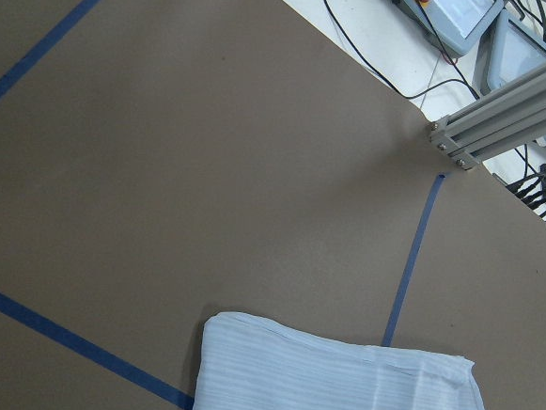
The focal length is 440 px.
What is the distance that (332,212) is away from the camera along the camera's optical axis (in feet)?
1.43

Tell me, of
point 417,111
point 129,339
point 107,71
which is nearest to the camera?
point 129,339

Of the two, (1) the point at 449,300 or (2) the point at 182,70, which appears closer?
(2) the point at 182,70

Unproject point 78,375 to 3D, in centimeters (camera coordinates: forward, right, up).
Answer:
(29.7, -13.4, -11.7)

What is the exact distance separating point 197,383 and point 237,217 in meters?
0.14

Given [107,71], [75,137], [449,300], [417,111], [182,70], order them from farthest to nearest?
[417,111]
[449,300]
[182,70]
[107,71]
[75,137]

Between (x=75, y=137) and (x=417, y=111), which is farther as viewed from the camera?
(x=417, y=111)

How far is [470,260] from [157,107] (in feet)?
1.25

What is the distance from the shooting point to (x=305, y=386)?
1.210 ft

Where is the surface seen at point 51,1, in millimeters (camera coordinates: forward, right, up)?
(364, -186, 171)

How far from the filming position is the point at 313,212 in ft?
1.39

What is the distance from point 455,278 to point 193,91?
34.3 centimetres

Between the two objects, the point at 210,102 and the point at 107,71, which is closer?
the point at 107,71

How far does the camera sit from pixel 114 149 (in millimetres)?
353

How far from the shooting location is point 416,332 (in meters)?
0.44

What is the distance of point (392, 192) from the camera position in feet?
1.57

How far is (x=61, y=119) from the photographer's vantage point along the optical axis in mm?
340

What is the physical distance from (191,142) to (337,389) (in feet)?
0.83

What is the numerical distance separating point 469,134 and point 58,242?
16.92 inches

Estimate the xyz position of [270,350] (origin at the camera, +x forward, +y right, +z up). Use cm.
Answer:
(36.3, -0.2, -12.1)

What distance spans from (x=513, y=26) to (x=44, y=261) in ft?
2.96

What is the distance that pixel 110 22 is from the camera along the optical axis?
1.260 feet

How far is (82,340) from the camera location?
304mm
